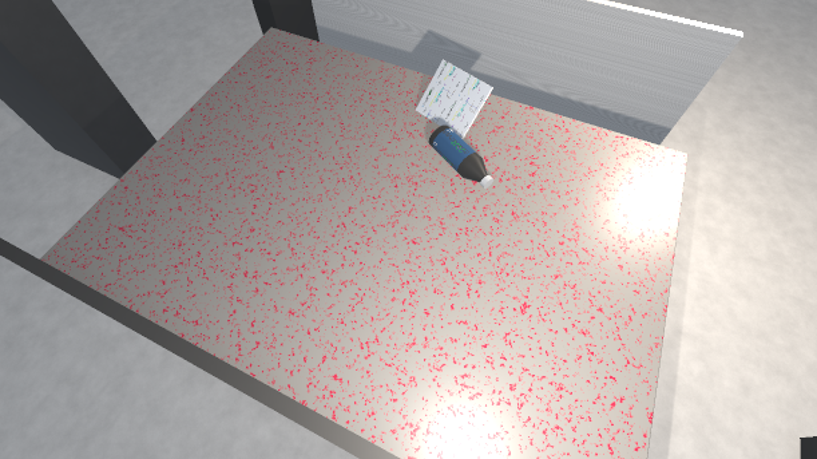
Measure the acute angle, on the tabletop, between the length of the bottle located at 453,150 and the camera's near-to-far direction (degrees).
37

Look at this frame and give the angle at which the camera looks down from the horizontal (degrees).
62

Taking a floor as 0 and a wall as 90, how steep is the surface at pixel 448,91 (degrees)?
44

